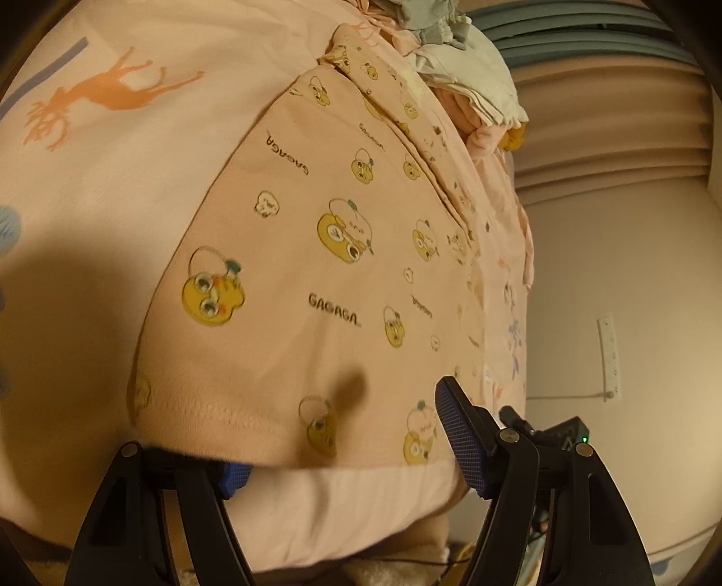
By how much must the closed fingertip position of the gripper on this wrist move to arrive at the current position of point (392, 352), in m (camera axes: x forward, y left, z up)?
(0.041, -0.021, 0.007)

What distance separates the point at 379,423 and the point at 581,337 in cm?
138.4

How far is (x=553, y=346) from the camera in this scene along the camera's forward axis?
1.115 meters

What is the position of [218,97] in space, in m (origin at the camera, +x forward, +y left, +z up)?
(0.090, 0.067, 0.100)

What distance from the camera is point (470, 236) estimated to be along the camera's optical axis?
0.398 metres

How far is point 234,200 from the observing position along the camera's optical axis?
0.325 feet

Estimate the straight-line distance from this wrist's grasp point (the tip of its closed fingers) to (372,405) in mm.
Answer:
27

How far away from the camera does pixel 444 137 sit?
0.426 m

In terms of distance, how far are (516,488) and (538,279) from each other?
5.220ft

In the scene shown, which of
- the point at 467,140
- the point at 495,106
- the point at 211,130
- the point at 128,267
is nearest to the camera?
the point at 128,267

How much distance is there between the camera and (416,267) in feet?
0.722

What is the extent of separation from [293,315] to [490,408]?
15.28 inches

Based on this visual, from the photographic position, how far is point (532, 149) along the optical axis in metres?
1.145

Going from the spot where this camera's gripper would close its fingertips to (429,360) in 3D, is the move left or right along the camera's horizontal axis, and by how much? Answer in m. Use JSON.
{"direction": "right", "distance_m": 0.054}

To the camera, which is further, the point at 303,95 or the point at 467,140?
the point at 467,140

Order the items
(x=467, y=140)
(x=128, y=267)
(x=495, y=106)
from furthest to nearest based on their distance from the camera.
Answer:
(x=467, y=140) → (x=495, y=106) → (x=128, y=267)

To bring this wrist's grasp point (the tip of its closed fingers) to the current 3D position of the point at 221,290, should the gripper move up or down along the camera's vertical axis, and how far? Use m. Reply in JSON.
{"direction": "up", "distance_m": 0.042}

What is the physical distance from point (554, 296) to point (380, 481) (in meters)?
1.480

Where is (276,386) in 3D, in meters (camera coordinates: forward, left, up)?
(0.104, 0.033, -0.030)

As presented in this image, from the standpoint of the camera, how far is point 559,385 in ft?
3.345

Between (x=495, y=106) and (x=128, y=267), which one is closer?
(x=128, y=267)

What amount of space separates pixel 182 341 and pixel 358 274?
104 mm

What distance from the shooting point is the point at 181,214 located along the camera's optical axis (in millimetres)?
81

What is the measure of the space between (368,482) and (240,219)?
0.495 feet

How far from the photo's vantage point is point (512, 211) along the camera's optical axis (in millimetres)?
728

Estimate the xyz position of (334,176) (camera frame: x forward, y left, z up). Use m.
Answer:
(0.153, 0.015, 0.079)

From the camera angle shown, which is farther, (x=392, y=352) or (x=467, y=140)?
(x=467, y=140)
